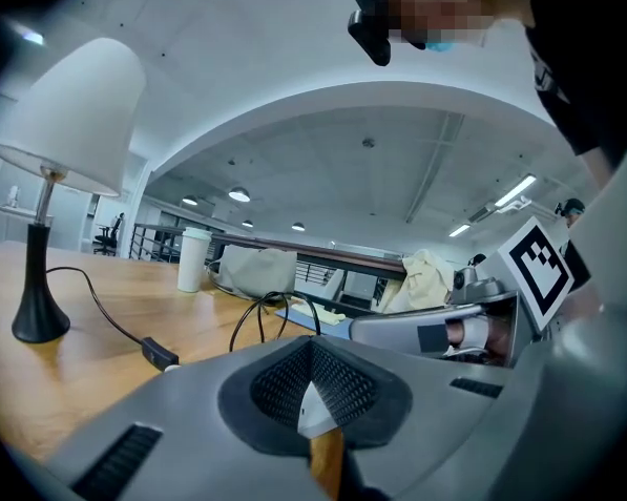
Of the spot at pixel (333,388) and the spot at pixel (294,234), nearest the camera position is the spot at pixel (333,388).
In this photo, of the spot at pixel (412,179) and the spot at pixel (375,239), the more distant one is the spot at pixel (375,239).
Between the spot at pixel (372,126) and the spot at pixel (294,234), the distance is 15.0 ft.
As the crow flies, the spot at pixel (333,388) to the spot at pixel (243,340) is 0.8 ft.
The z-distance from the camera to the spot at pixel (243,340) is 0.8 ft.
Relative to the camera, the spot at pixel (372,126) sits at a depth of 7.5 ft.
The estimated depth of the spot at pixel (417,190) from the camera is 11.6 ft.
